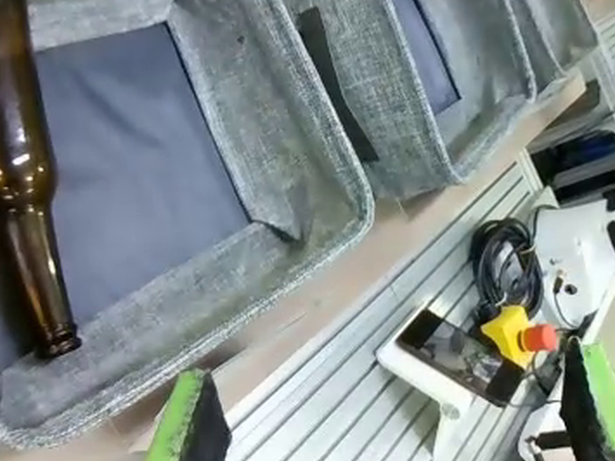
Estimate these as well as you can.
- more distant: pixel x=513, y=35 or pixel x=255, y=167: pixel x=513, y=35
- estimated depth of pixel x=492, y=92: 68.6cm
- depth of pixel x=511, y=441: 84.5cm
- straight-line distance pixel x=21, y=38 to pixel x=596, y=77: 194.9cm
